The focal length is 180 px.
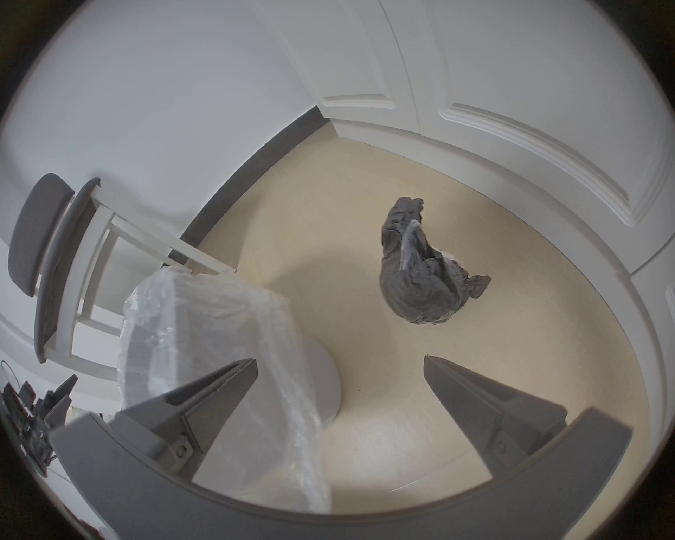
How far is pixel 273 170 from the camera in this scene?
68.2 centimetres

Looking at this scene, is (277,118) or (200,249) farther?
(200,249)

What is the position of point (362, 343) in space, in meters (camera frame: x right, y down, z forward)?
(0.039, 0.110, 0.267)

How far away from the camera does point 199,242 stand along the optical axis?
2.406 feet

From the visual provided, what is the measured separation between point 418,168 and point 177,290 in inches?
18.09

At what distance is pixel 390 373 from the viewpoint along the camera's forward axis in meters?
0.232

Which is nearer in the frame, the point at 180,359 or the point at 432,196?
the point at 180,359

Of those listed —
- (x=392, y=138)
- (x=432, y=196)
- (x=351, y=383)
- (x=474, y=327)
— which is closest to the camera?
(x=474, y=327)

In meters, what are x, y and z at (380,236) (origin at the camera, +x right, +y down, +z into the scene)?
(0.080, -0.065, 0.331)

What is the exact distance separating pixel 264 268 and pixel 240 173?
50.6 cm

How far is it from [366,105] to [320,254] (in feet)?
1.139

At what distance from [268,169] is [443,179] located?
0.695 m

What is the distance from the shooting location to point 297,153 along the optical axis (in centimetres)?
65.2

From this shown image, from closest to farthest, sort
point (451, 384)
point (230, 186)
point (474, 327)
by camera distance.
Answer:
point (451, 384) → point (474, 327) → point (230, 186)

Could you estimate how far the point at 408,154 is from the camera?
367mm

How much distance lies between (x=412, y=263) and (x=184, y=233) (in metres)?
0.936

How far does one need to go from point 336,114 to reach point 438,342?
60.4 centimetres

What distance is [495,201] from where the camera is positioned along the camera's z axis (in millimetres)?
248

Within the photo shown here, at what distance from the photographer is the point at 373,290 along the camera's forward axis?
29.5 centimetres

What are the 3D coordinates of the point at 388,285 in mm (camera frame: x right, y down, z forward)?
(41, 12, 144)

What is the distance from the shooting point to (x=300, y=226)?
0.442 meters

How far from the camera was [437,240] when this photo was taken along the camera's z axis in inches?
11.00

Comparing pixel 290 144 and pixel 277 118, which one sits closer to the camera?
pixel 277 118
